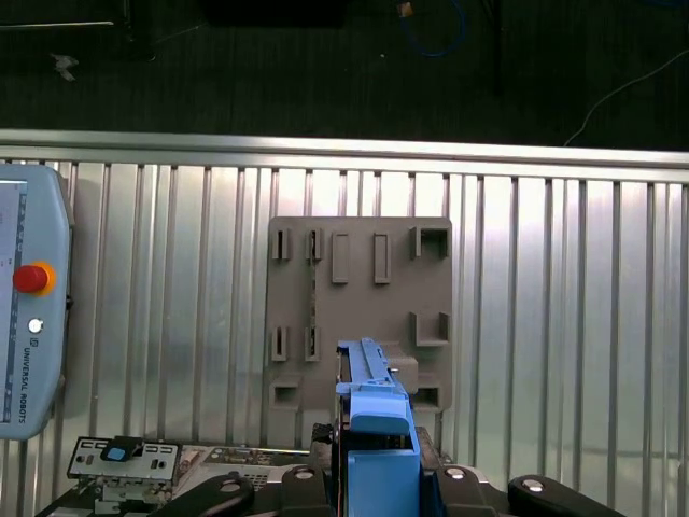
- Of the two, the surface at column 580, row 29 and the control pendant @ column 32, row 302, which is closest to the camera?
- the control pendant @ column 32, row 302
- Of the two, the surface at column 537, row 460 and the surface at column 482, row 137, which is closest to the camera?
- the surface at column 537, row 460
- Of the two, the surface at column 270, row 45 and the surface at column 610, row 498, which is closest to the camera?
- the surface at column 610, row 498
